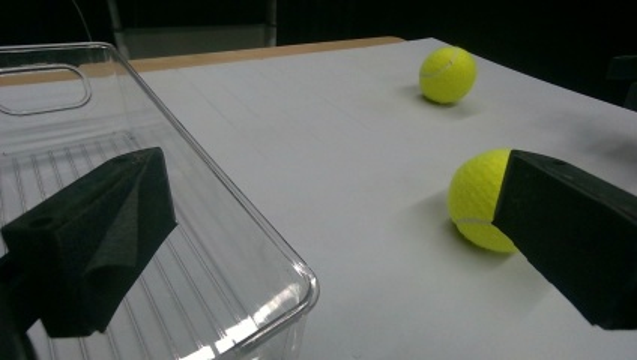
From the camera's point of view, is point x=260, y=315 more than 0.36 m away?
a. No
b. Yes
a
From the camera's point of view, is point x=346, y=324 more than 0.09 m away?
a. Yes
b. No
a
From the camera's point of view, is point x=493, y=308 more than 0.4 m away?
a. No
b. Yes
a
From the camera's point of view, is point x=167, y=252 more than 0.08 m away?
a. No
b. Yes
b
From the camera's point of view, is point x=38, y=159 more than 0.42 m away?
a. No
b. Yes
a
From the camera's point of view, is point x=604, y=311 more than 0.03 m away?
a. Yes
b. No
a
